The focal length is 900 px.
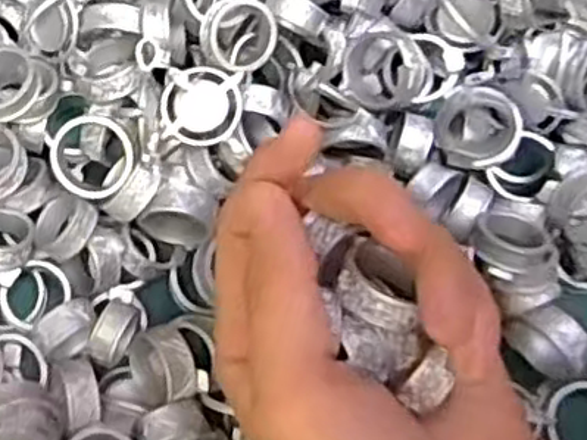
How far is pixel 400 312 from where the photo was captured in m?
0.23

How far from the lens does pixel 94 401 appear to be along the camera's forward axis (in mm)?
273

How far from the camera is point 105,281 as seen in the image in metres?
0.30

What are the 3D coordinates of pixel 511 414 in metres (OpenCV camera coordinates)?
(0.052, 0.049, 0.249)

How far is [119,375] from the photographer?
0.30 m

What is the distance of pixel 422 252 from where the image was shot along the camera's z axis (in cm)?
22.3

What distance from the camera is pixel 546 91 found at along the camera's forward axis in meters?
0.33

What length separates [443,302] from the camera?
224 millimetres

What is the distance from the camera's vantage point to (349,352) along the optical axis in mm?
230

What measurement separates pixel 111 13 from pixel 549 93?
0.15 metres

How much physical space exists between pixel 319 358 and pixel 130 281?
10.5cm

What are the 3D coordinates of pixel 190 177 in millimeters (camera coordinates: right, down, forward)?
(-35, -14, 298)

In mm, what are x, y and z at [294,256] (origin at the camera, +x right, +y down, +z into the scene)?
(-1, 9, 226)

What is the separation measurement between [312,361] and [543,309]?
12.2cm

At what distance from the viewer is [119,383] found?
30.2 cm
